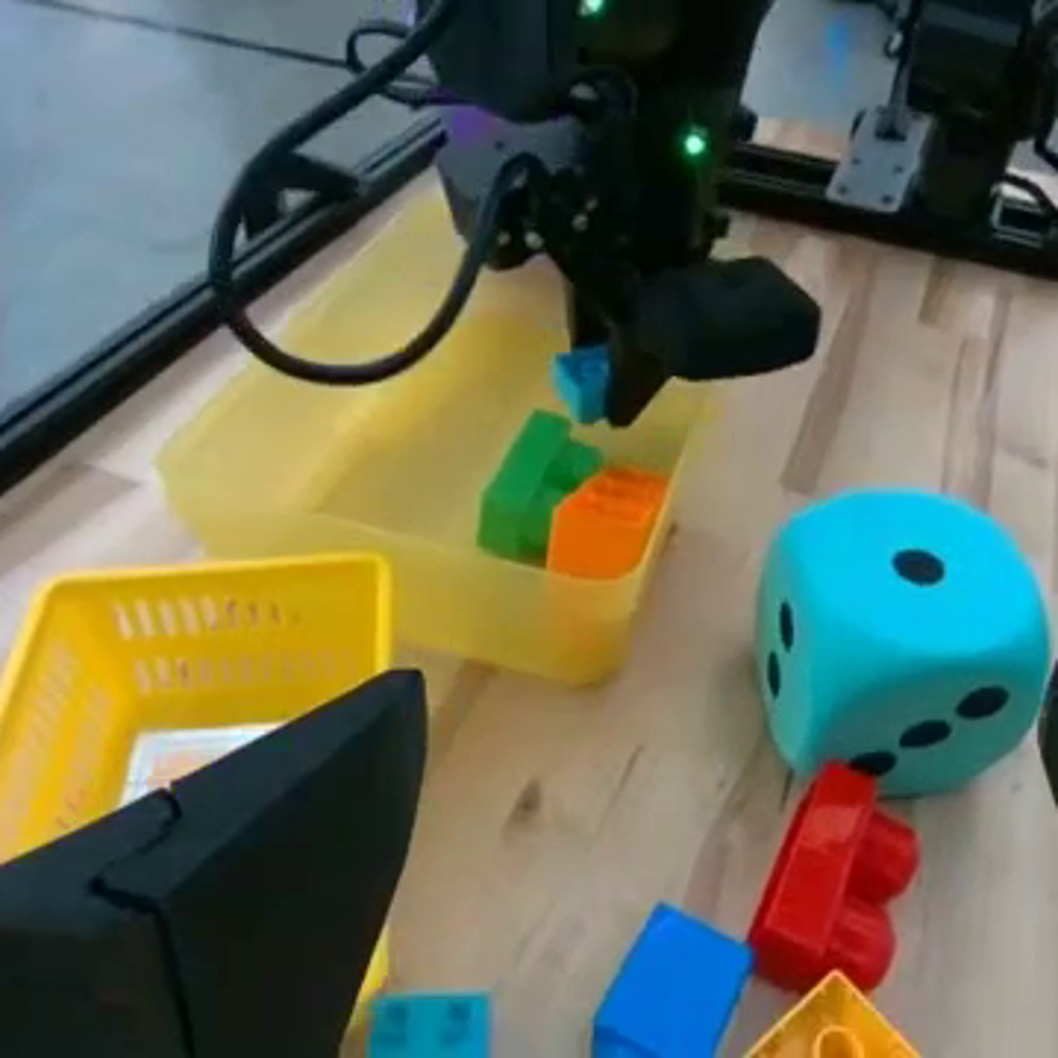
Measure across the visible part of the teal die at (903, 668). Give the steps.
Physical size ≈ 10.5 cm
Edge pixels: (903, 492), (903, 794)
Apparent size = 794 - 492 = 302 px
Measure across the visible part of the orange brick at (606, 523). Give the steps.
Physical size ≈ 3.4 cm
Edge pixels: (557, 511), (649, 534)
Apparent size = sqrt((649 - 557)^2 + (534 - 511)^2) = 95 px
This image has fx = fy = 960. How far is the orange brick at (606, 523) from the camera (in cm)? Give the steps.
Distance from the camera = focal length * physical size / apparent size = 960 * 3.4 / 95 = 34.4 cm
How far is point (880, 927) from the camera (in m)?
0.283
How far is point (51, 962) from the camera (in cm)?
5.0
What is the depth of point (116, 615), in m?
0.318
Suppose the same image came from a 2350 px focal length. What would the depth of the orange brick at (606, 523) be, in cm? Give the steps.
Distance from the camera = focal length * physical size / apparent size = 2350 * 3.4 / 95 = 84.1 cm
